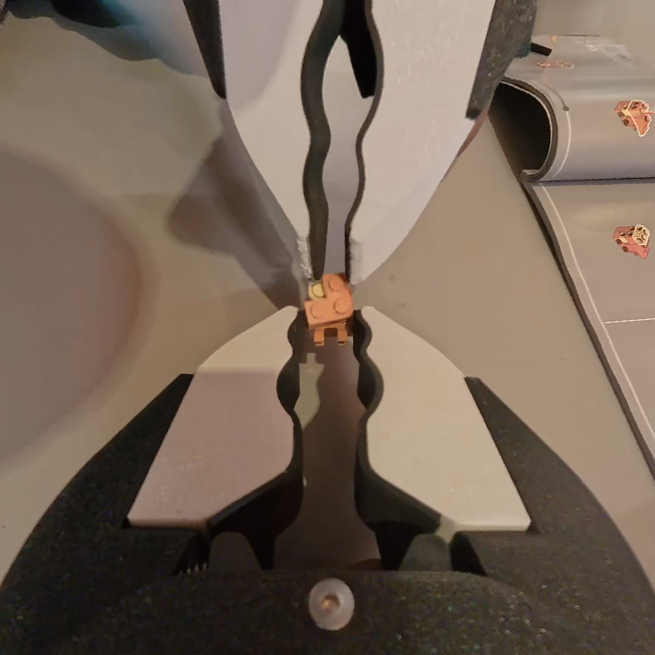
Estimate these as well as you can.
Pick the nearer of the surface at (524,317) and the surface at (262,17). Format: JSON
Answer:
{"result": "surface at (262,17)"}
Depth of the surface at (34,355) from the viewer? In inches, please. No need to be exact. Format: JSON
Answer:
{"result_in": 6}
What is the direct line distance between the surface at (89,297) and the surface at (524,317)? In inches, please. No need to be exact. Format: JSON
Answer:
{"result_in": 8}
Roughly how much farther back than the surface at (298,440) is the surface at (556,354)? In inches, please. No need to be exact. Format: JSON
Answer:
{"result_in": 4}
ok so the surface at (89,297) and the surface at (238,87), which one is further away from the camera in this shot
Format: JSON
Answer:
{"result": "surface at (89,297)"}
What distance separates the surface at (34,355) from the surface at (238,87)? In inches, please. No need to be exact. Format: JSON
Answer:
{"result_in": 5}
